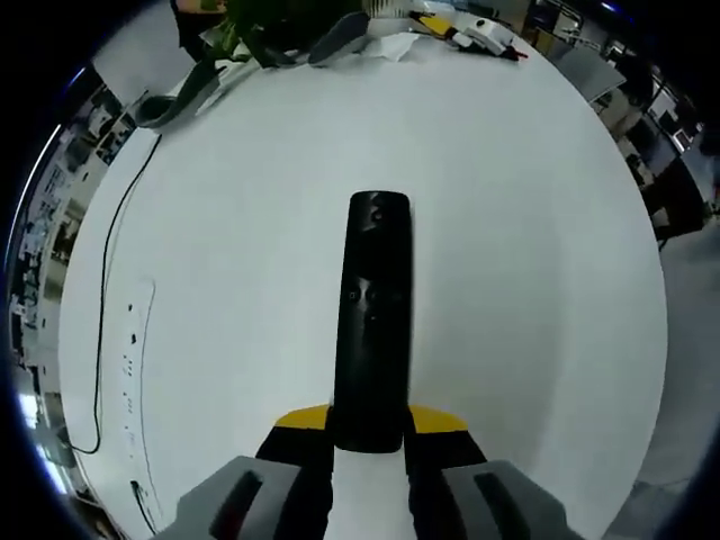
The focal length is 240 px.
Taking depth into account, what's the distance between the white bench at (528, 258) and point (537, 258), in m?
Around 0.009 metres
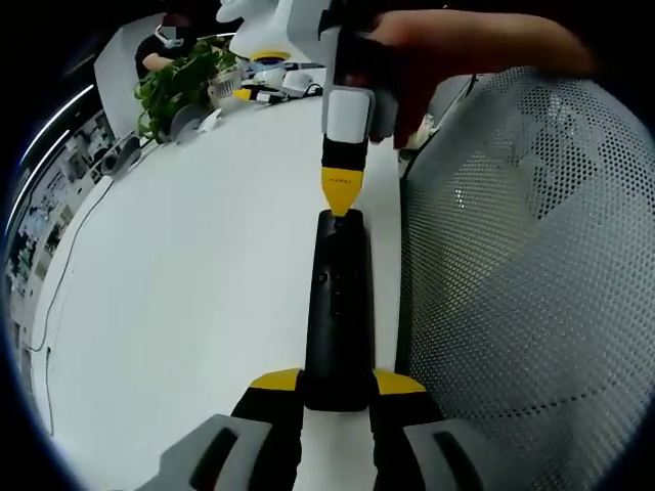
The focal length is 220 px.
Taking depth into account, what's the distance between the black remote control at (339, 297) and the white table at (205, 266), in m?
Around 0.124 metres
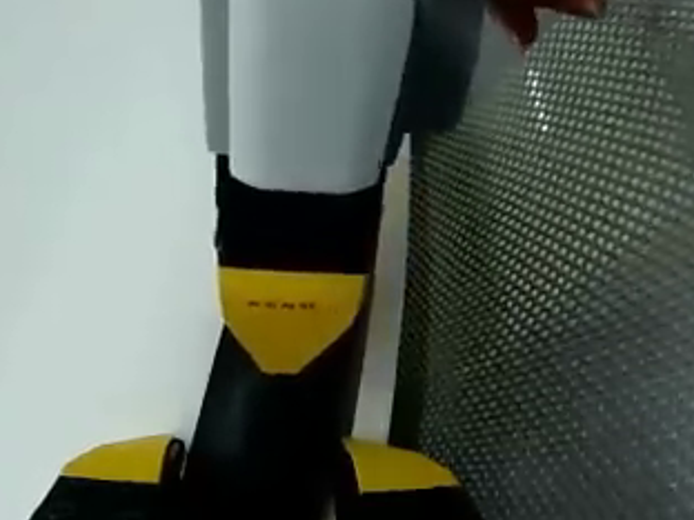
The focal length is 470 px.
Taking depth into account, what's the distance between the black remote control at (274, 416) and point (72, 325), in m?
Around 0.074 metres
